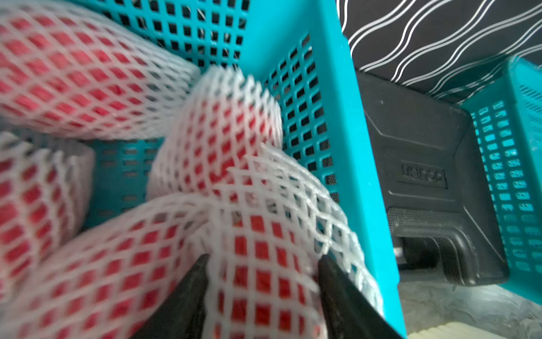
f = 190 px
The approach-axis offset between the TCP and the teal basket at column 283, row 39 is 11.5 cm.
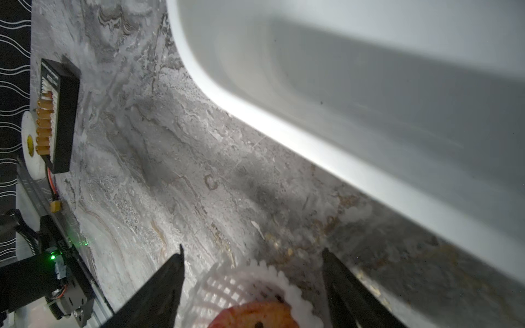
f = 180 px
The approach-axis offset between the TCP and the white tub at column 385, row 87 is 3.4 cm.
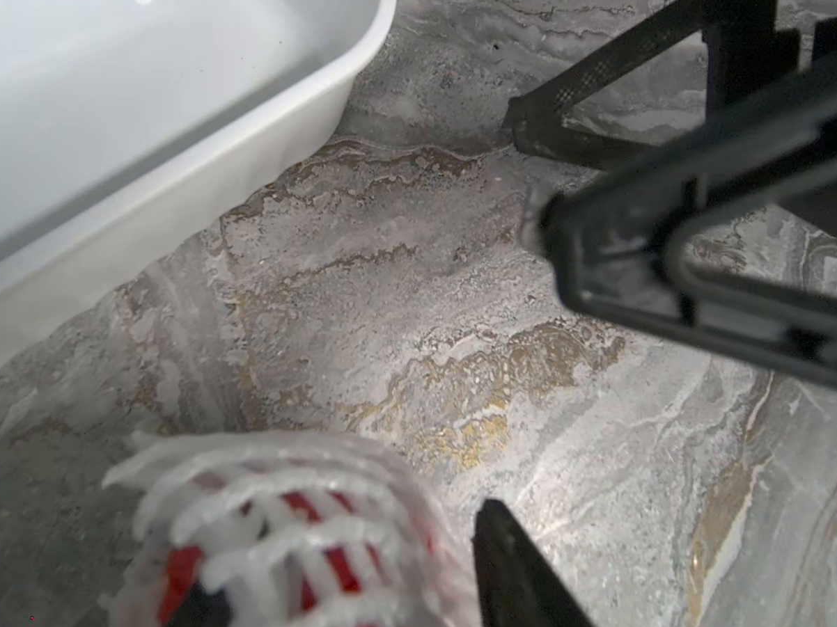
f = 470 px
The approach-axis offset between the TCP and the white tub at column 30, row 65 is 13.4 cm.
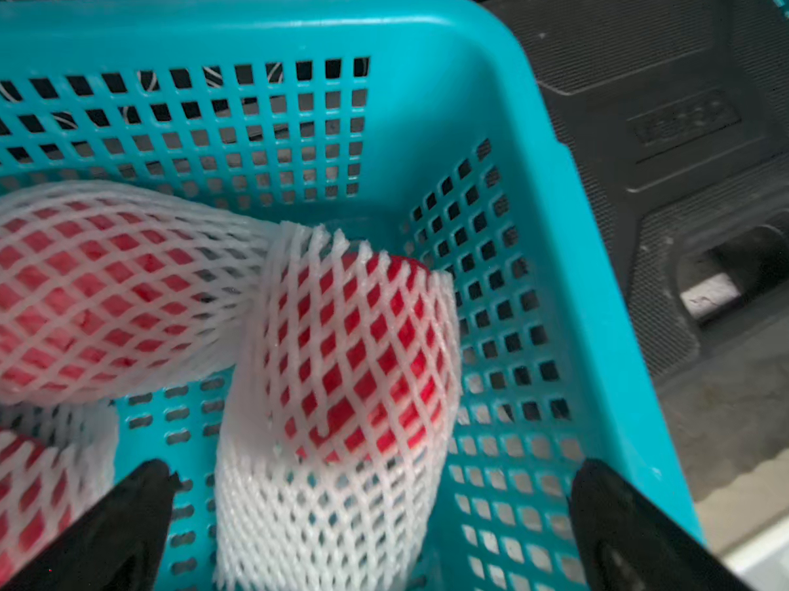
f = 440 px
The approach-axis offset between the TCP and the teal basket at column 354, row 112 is 12.3 cm.
